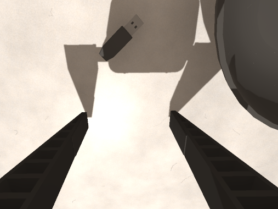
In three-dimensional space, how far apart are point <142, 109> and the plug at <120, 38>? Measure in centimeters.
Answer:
Roughly 6.6 cm in a straight line.
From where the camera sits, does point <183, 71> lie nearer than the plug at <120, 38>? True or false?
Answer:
false
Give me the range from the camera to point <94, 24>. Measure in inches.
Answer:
Somewhere near 4.3 in.
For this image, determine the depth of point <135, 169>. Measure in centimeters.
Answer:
17.4 cm.
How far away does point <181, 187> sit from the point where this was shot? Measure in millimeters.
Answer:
Looks like 190 mm.
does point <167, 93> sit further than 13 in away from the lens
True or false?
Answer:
false
